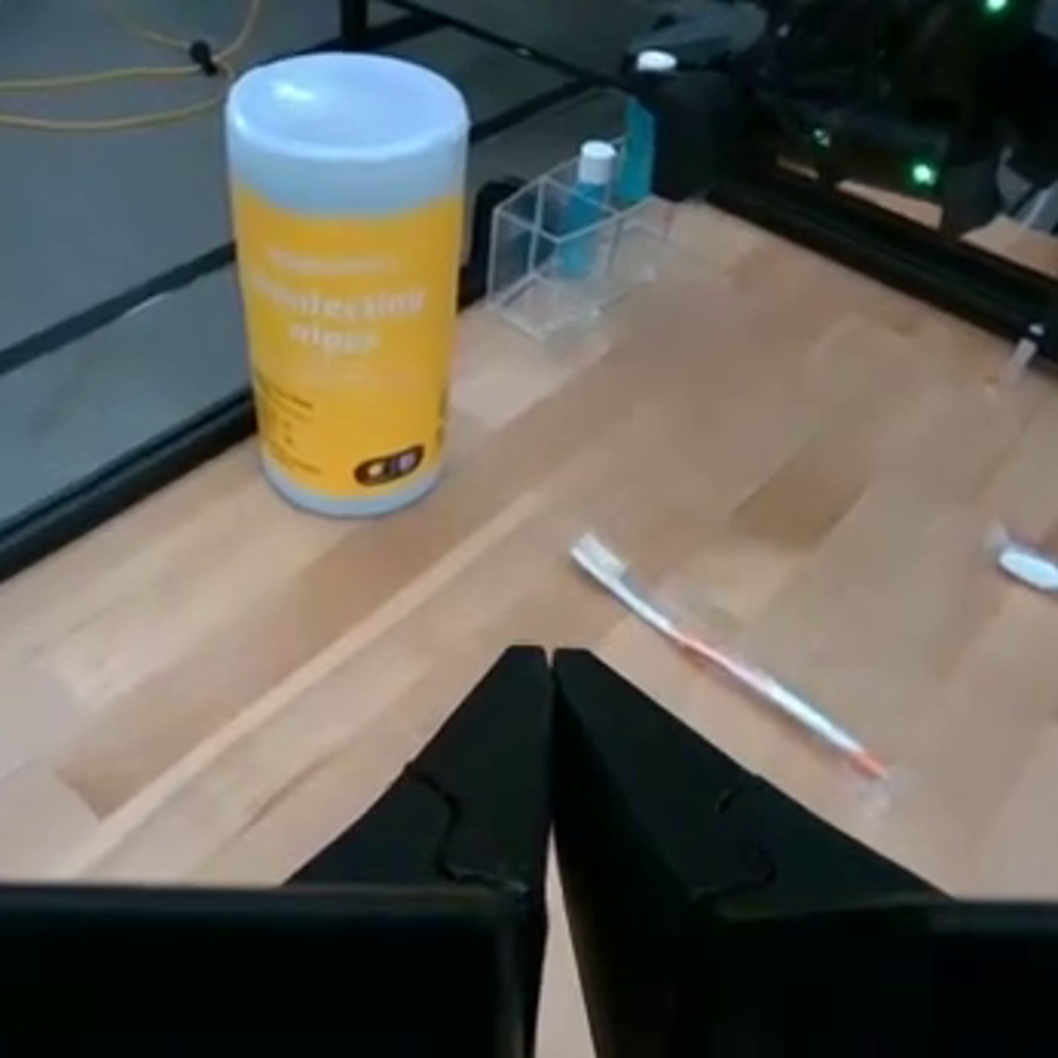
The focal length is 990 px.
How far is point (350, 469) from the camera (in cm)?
52.4
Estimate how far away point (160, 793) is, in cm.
43.2
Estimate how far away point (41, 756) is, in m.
0.44
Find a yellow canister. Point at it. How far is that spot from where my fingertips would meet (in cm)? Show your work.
Where the fingertips would meet: at (541, 690), depth ≈ 11.0 cm
Yellow canister: at (344, 276), depth ≈ 44.0 cm
Ahead = object depth - fingertip depth = 44.0 - 11.0 = 33.0 cm
Right of the fingertips ≈ -5.7 cm
Down from the fingertips ≈ -12.6 cm
Total distance = sqrt(ahead^2 + right^2 + down^2) = sqrt(33.0^2 + (-5.7)^2 + (-12.6)^2) = 35.8 cm
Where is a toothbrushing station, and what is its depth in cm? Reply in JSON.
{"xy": [561, 240], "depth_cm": 68.8}
